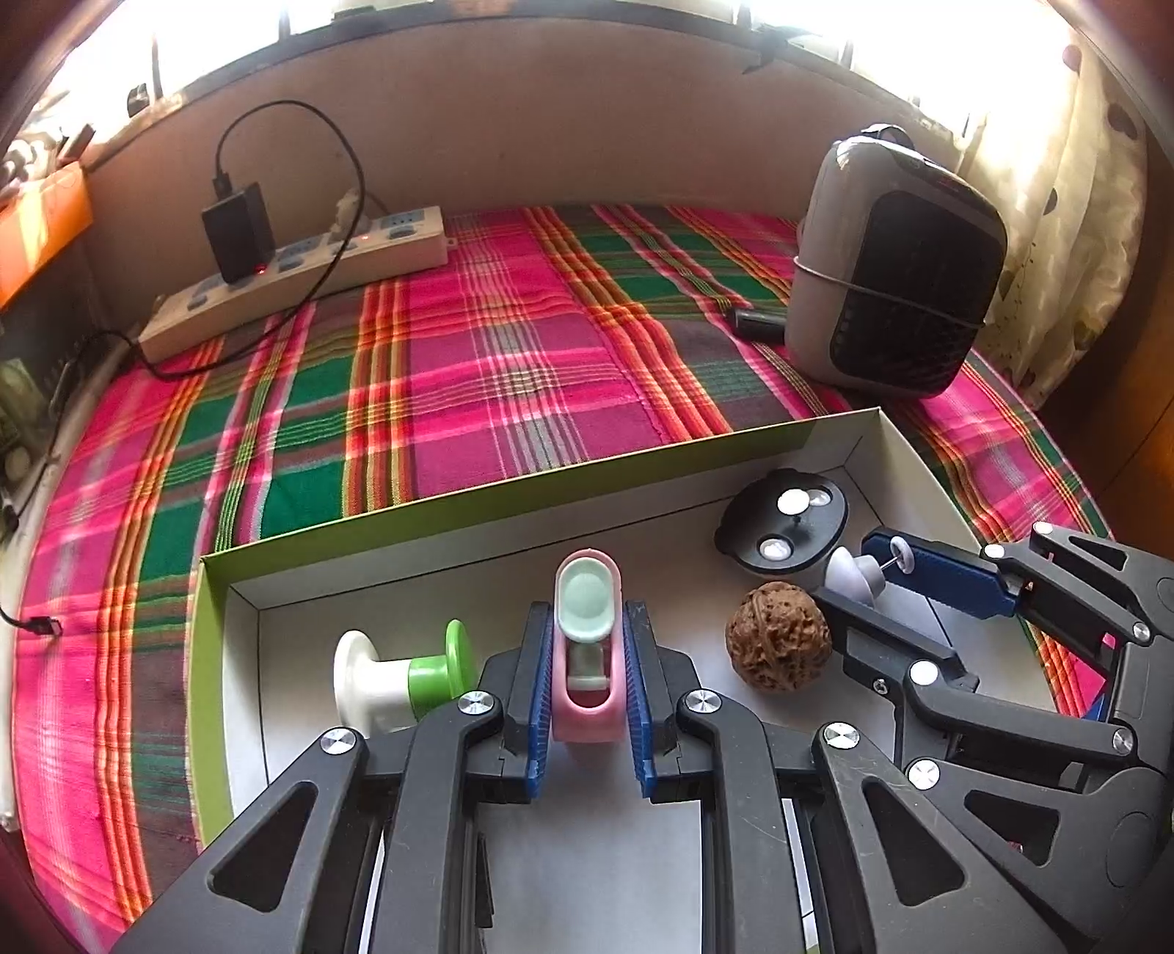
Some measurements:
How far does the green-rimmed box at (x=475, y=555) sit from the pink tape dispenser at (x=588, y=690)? About 56mm
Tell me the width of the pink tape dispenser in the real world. About 17mm
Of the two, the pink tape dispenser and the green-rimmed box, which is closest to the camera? The pink tape dispenser
